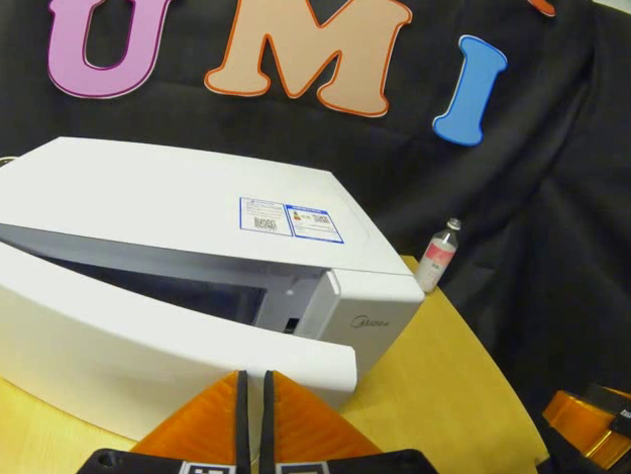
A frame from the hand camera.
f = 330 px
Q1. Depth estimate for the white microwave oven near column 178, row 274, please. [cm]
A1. Around 19.6 centimetres.

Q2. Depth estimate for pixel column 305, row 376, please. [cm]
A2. Around 13.9 centimetres.

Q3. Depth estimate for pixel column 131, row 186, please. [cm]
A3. Around 24.4 centimetres.

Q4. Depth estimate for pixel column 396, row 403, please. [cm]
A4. Around 37.2 centimetres.

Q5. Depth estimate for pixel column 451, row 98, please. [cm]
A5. Around 57.5 centimetres.

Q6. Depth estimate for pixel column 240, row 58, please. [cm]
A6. Around 47.2 centimetres.

